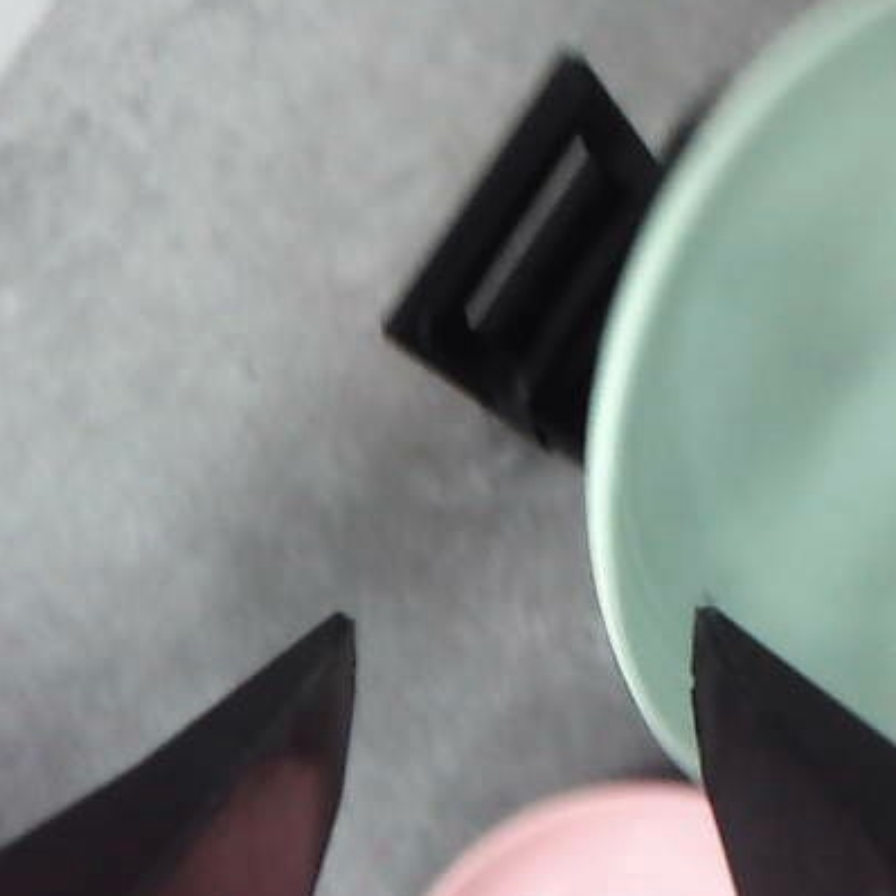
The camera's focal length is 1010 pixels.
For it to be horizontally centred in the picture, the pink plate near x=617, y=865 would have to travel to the left.
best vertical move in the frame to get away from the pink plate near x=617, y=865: up
